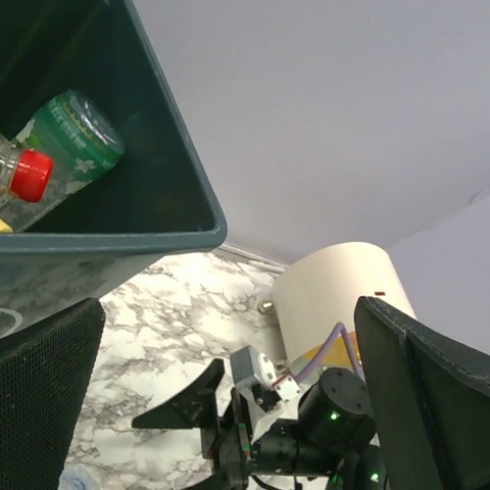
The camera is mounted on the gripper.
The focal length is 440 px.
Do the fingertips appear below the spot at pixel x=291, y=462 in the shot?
No.

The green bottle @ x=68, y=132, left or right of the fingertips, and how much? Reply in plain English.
The horizontal offset in the image from the tool tip to the green bottle @ x=68, y=132 is 11.8 cm to the left.

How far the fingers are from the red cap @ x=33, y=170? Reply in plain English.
Right now, the red cap @ x=33, y=170 is 19.7 cm from the gripper tips.

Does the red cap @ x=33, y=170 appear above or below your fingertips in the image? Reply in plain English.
In the image, the red cap @ x=33, y=170 is above the fingertips.

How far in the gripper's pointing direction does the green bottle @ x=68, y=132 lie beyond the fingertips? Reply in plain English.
The green bottle @ x=68, y=132 lies ahead of the gripper tips, along the gripper axis, by 18.3 cm.

